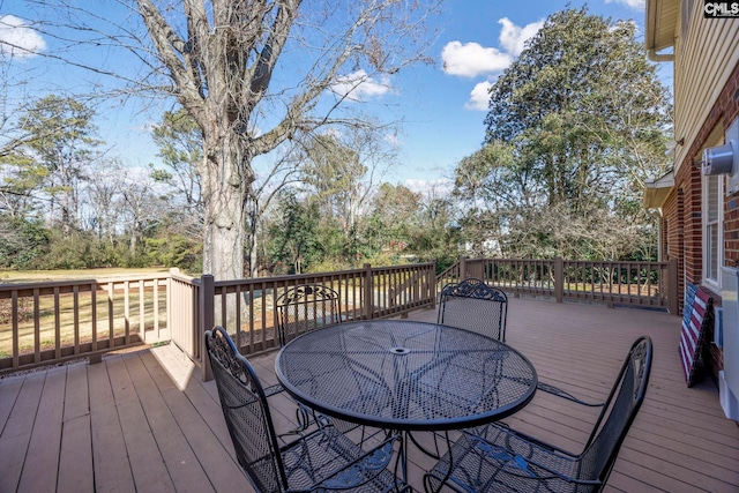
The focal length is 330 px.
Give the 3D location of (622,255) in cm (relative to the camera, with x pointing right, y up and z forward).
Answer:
(738, -27, 946)

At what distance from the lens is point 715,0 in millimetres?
2617

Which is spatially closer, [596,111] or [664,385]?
[664,385]

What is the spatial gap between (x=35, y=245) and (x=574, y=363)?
17.8 metres

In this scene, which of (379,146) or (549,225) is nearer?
(379,146)

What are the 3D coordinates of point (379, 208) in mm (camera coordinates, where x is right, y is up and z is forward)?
(420, 1629, 13898)

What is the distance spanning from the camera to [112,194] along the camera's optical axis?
16953mm

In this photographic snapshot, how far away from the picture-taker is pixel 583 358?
11.4 ft

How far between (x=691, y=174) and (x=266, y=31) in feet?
20.5

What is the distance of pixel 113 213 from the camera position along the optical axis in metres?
17.3

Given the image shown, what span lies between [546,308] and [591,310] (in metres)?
0.75

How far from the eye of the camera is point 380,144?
789 centimetres

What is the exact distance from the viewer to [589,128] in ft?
31.6

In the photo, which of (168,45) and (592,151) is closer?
(168,45)

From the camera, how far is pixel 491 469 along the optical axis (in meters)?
1.35

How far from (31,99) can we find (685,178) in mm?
9691

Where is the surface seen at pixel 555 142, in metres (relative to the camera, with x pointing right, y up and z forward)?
(5.77, 3.22, 10.06)

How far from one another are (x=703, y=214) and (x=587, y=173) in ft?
24.5

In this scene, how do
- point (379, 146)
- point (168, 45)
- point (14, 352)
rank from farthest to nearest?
1. point (379, 146)
2. point (168, 45)
3. point (14, 352)

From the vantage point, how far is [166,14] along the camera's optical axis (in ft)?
15.9

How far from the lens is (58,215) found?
14984 millimetres

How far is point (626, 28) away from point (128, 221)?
2271 centimetres

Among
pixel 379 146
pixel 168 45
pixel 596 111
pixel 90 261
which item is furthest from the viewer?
pixel 90 261
